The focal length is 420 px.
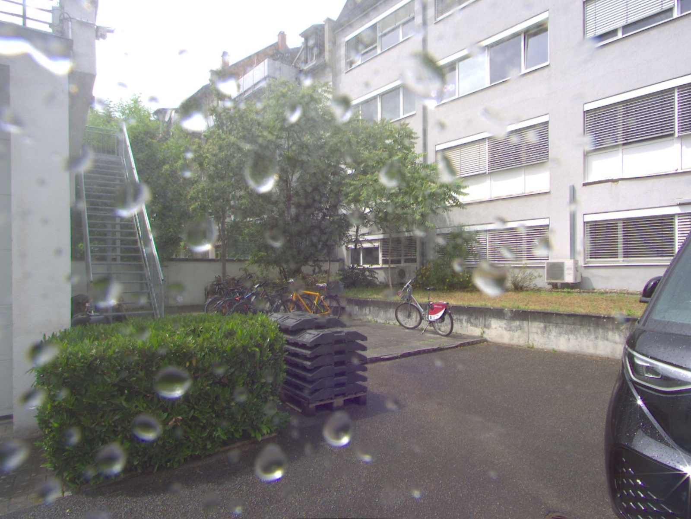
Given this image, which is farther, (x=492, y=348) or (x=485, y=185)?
(x=485, y=185)

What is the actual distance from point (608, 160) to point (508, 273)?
13.8 feet

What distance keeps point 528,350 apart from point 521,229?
715cm

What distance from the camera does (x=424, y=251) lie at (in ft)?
54.3

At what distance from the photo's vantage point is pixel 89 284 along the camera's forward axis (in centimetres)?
794

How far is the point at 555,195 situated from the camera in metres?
13.0

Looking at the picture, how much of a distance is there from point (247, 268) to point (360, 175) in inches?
255

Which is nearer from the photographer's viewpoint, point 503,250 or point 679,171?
point 679,171

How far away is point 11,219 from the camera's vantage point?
488cm

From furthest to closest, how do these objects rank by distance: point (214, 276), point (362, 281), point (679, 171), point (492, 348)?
point (214, 276) → point (362, 281) → point (679, 171) → point (492, 348)

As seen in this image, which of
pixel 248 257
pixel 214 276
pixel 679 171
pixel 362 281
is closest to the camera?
pixel 679 171

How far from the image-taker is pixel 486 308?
8.60 metres

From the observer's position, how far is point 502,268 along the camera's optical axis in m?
14.3

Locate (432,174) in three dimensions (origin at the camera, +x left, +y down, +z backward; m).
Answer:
(-2.81, -2.62, -13.66)

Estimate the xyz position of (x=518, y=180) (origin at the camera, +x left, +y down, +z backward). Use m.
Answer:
(-5.68, -2.49, -14.09)

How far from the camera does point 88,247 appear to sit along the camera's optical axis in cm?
776

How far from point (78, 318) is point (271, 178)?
7871 mm

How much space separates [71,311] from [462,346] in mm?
6426

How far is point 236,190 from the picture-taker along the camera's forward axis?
1266 cm

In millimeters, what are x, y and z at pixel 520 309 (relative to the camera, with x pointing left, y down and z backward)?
(-3397, 936, -8267)

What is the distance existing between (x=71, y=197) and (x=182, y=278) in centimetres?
1206

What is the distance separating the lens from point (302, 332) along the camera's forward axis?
4.88 metres
